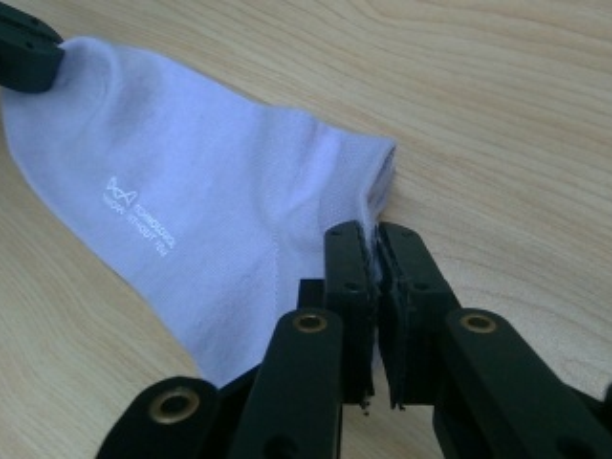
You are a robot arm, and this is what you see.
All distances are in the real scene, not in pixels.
Euclidean the point at (x=509, y=119)–the point at (x=167, y=171): 13.3 cm
depth at the point at (x=509, y=119): 15.1 cm
nearer to lens (the point at (x=431, y=188) / the point at (x=280, y=268)): the point at (x=280, y=268)
the point at (x=232, y=79) z distance from camera: 18.4 cm
the point at (x=335, y=165)-to-point at (x=167, y=171) depth gap: 3.2 cm
distance camera to the point at (x=318, y=205): 13.1 cm
the point at (x=318, y=205) to the point at (x=335, y=165) straight line: 1.6 cm
Euclidean the point at (x=232, y=79)–the point at (x=431, y=188): 10.0 cm
